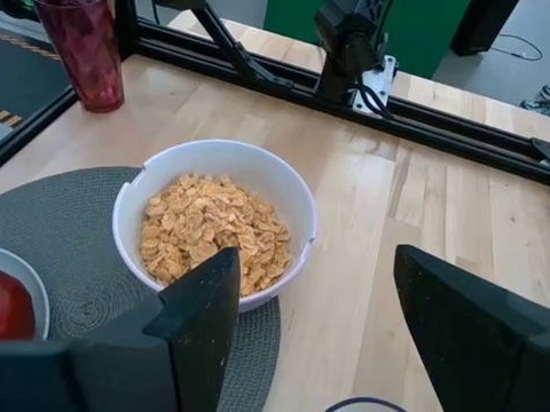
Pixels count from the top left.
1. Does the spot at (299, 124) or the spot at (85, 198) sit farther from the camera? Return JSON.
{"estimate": "spot at (299, 124)"}
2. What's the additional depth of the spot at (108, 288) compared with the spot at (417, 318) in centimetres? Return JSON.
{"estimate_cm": 29.0}
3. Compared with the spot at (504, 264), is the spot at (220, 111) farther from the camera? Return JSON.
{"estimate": true}
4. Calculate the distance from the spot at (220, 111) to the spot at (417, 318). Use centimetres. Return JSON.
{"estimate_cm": 53.3}
